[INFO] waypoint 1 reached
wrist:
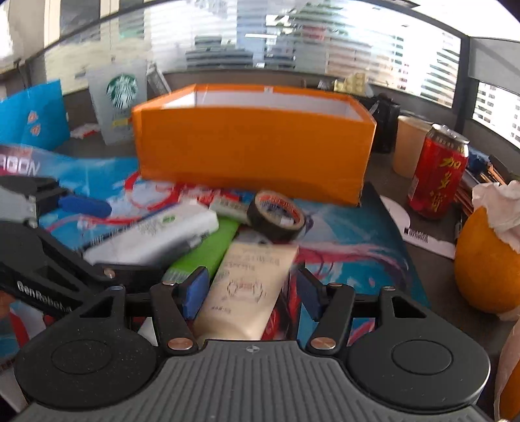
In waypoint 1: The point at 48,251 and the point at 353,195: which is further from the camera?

the point at 353,195

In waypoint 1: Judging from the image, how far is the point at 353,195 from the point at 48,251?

28.4 centimeters

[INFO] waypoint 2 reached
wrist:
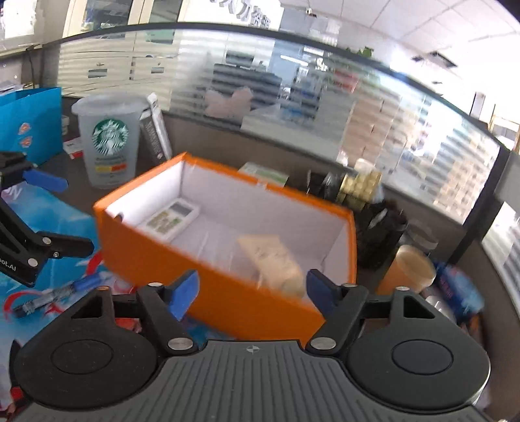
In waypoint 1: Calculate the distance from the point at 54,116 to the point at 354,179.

71.4 centimeters

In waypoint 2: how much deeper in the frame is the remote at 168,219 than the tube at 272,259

9.5 centimeters

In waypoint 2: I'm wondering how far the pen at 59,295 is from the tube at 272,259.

27.7 centimeters

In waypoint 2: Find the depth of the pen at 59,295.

22.3 centimeters

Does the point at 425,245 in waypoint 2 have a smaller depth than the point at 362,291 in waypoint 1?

no

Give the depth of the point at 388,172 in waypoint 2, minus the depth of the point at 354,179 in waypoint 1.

16.8 centimeters

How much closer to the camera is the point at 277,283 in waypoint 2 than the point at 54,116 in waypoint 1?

20.2 centimeters

